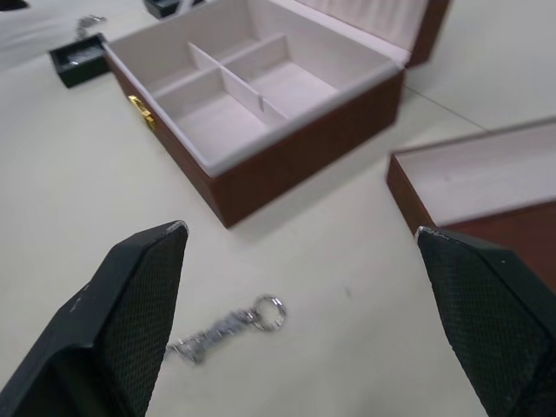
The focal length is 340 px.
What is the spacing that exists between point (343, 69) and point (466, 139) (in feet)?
0.433

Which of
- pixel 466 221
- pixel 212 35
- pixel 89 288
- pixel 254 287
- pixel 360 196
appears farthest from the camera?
pixel 212 35

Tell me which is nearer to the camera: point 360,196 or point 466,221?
point 466,221

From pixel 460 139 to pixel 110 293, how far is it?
232 millimetres

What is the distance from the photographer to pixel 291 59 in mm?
352

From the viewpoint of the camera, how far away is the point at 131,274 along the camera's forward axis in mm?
65

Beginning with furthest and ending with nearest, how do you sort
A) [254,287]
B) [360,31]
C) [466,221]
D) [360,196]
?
[360,31]
[360,196]
[254,287]
[466,221]

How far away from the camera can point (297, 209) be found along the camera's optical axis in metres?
0.249

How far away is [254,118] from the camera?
0.306m

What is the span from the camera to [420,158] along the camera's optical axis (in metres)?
0.228

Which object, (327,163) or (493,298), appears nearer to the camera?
(493,298)

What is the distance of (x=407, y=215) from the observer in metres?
0.225

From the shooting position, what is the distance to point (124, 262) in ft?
0.224

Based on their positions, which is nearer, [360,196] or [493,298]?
[493,298]

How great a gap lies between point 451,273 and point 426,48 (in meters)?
0.230

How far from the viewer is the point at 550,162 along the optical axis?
0.228m

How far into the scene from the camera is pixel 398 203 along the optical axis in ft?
0.775

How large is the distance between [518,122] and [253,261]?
24.6cm

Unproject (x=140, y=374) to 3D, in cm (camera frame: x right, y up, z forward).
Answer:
(-2.7, -3.4, 6.7)

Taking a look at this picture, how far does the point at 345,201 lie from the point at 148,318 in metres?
0.196

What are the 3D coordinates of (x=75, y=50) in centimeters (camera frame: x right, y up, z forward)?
(-25.5, 19.9, 42.4)

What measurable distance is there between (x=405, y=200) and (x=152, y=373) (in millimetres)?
192

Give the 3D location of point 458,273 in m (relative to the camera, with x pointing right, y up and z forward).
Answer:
(0.044, -0.016, 0.081)
